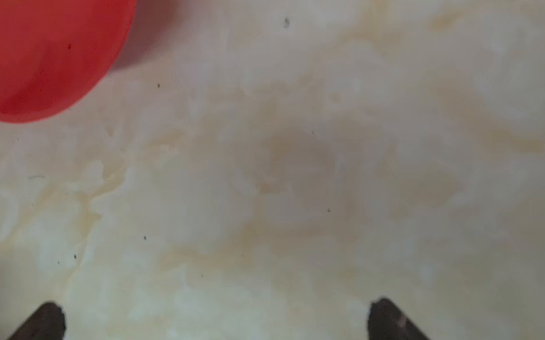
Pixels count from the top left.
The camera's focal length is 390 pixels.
What's the camera depth reading for the point at x=115, y=332? Roughly is fine.
191 mm
How far away does the point at x=11, y=293 sit from the point where this was shot? Roughly is fine.
197 mm
Using depth, how far is the point at x=264, y=155 from the point at x=511, y=301? Roughly is fine.
109 mm
depth of the point at x=511, y=301
Roughly is fine.
177 mm
What is the depth value of the point at x=356, y=243? Roughly is fine.
183 mm
